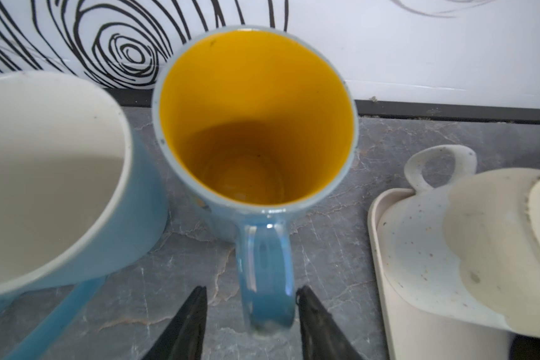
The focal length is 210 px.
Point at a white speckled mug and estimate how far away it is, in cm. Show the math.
Location: (467, 238)
Endpoints: (459, 319), (492, 170)
Size in pixels = sqrt((492 - 459)^2 + (319 - 170)^2) = 153 px
True size: about 9.1 cm
Depth = focal length * true size / size in pixels = 210 * 9.1 / 153 = 12.5 cm
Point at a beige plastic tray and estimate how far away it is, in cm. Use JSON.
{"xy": [425, 335], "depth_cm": 16.7}
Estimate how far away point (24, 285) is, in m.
0.07
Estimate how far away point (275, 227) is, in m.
0.08
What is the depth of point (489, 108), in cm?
29.4
